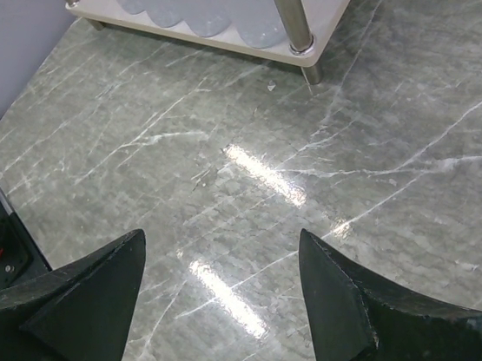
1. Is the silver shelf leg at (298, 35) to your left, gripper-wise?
no
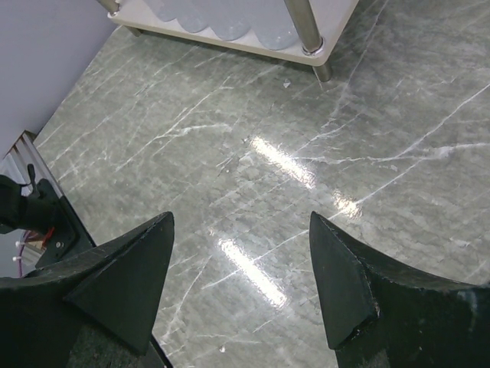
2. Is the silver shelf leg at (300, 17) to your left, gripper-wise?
no
